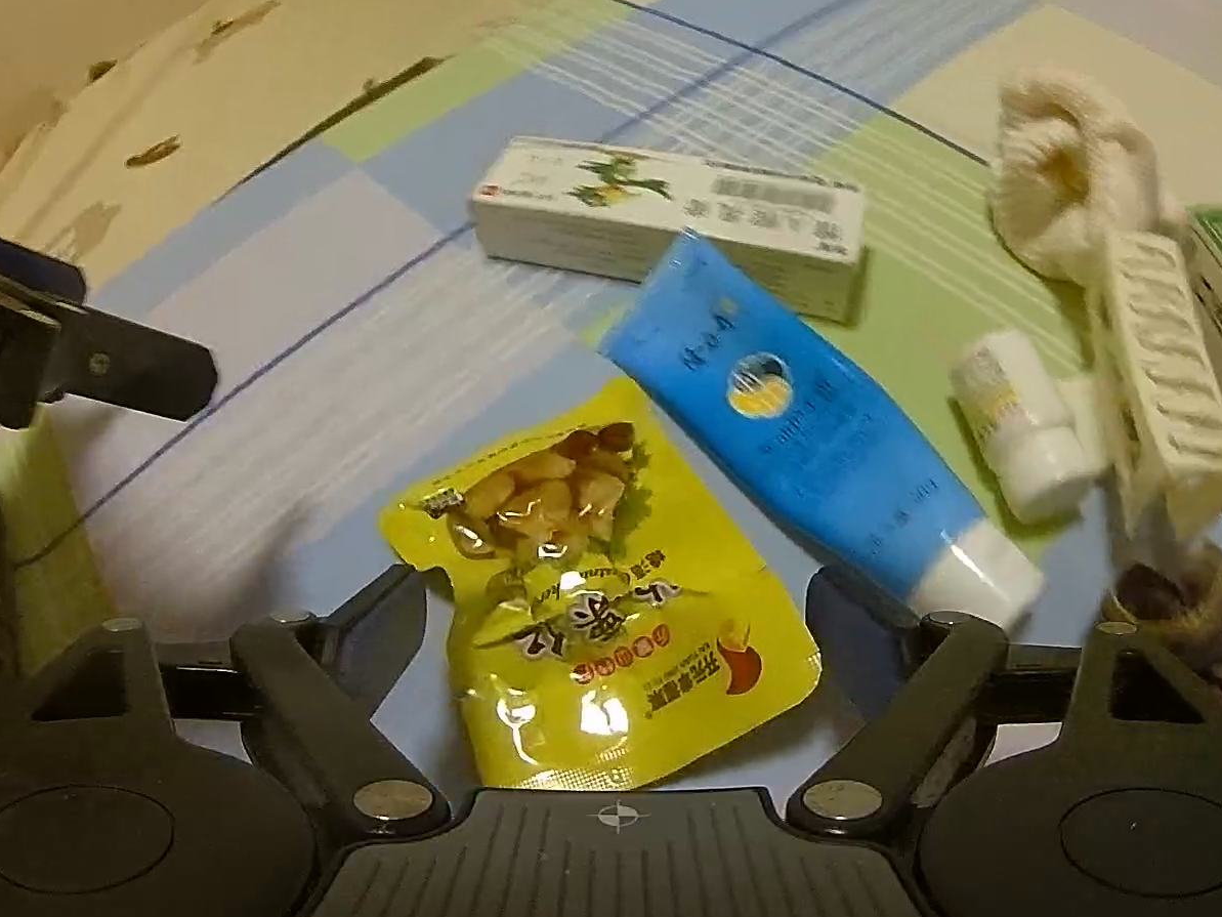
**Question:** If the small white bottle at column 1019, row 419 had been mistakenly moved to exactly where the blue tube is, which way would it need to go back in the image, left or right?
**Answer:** right

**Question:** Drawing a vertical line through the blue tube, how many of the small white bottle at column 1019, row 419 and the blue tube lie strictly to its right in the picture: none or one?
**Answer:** one

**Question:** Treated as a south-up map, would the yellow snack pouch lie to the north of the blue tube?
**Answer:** yes

